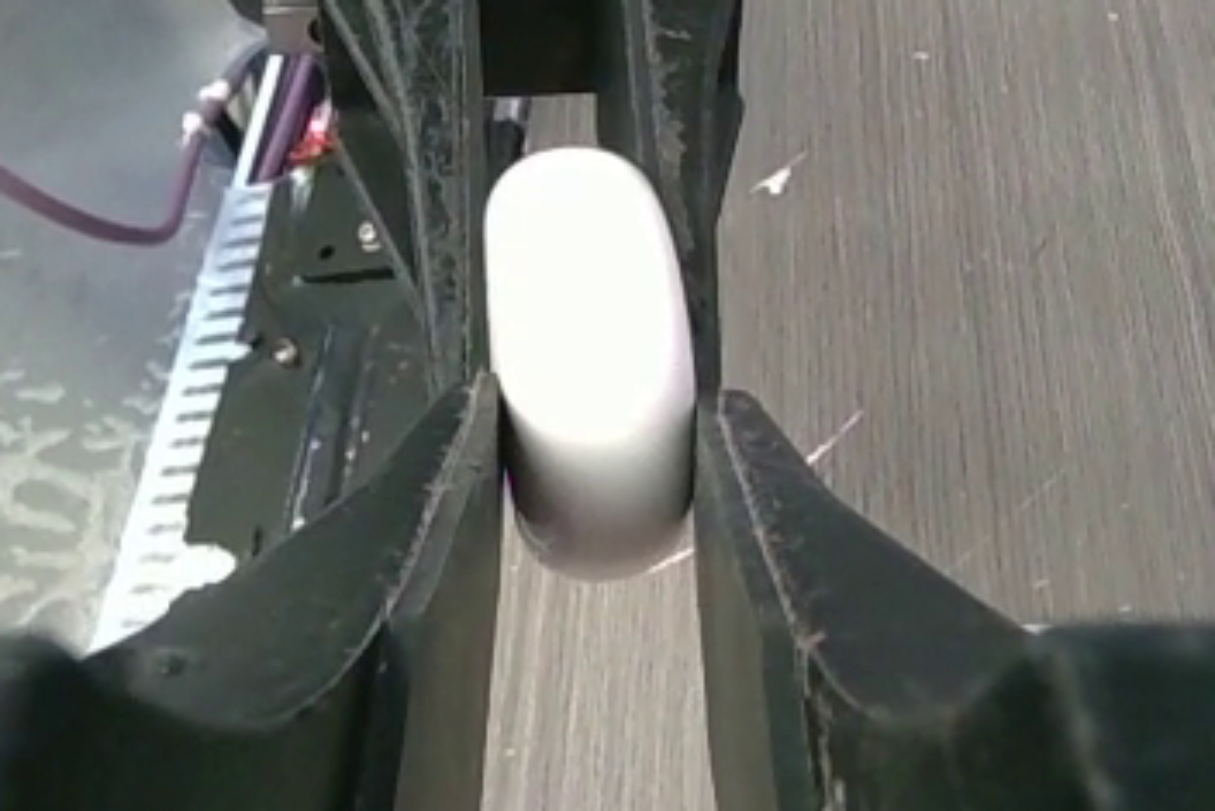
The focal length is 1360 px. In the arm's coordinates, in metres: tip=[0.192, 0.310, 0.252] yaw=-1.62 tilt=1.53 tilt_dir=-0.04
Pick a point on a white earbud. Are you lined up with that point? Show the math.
White earbud: pixel (588, 322)
Where the gripper would land if it went straight down: (600, 412)
Gap right in the image ≈ 0.003 m
Gap up in the image ≈ 0.001 m
Image right, in the arm's axes = (cos(yaw), sin(yaw)) = (cos(-1.62), sin(-1.62)) = (-0.049, -0.999)
Image up, in the arm's axes = (-sin(yaw), cos(yaw)) = (0.999, -0.049)
Move = gap right · image right + gap up · image up = 0.003 · (-0.049, -0.999) + 0.001 · (0.999, -0.049) = (0.001, -0.003) m
New position = tip + move = (0.192, 0.310) + (0.001, -0.003) = (0.193, 0.307) m
Distance to move = √(0.001² + (-0.003)²) = 0.003 m
Lined up (within 0.02 m)? 0.003 < 0.02, so yes
